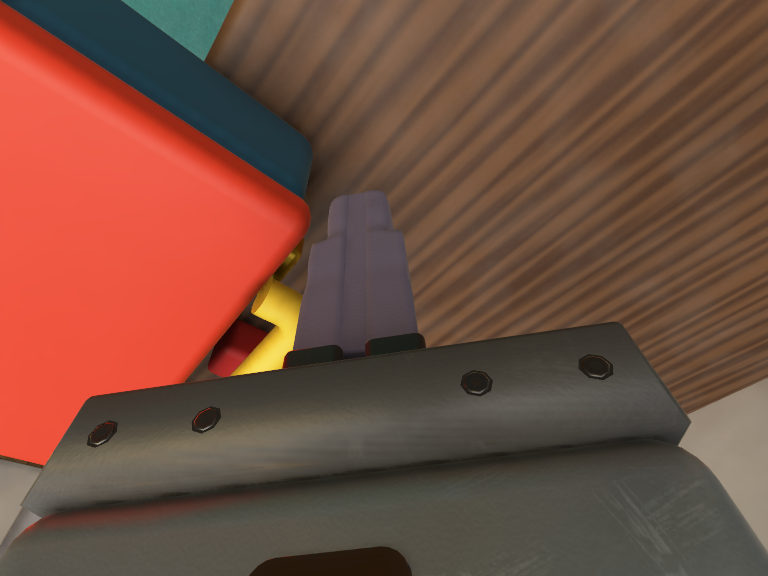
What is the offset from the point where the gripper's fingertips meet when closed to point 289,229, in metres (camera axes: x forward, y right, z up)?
(0.006, -0.030, 0.000)

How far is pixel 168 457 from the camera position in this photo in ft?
0.198

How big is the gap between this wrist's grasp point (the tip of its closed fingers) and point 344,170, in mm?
102

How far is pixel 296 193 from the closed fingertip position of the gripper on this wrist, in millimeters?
46

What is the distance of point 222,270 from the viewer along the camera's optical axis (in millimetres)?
168

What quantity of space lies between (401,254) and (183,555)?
0.256 ft

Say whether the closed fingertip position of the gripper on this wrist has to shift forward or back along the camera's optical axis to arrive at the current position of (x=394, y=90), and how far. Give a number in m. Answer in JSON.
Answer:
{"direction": "forward", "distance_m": 0.062}

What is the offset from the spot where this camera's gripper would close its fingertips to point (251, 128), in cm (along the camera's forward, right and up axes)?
(2.9, -5.2, 4.8)

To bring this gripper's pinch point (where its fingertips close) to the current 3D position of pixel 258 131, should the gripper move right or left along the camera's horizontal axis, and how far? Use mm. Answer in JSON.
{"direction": "left", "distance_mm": 50}

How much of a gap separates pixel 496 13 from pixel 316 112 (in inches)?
3.97

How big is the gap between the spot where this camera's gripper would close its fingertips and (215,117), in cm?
7.9

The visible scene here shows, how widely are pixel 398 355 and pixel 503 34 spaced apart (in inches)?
7.76

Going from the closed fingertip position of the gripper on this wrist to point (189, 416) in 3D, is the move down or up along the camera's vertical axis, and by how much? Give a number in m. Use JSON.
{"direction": "down", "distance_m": 0.044}

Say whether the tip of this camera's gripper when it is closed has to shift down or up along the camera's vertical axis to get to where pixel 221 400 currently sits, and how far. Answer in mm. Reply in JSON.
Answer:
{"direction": "down", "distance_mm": 42}

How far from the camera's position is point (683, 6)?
0.195m

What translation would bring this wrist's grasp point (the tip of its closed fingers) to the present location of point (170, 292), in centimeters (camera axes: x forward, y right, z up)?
(2.3, -8.5, -2.5)

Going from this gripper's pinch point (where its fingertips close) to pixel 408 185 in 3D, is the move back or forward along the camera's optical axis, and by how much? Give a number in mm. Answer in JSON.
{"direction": "forward", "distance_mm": 97}

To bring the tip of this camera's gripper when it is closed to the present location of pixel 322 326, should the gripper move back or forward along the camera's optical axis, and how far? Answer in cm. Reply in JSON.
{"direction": "back", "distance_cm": 6.1}

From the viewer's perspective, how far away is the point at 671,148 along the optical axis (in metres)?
0.241

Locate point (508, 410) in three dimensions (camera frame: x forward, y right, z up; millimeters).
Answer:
(57, 18, -17)
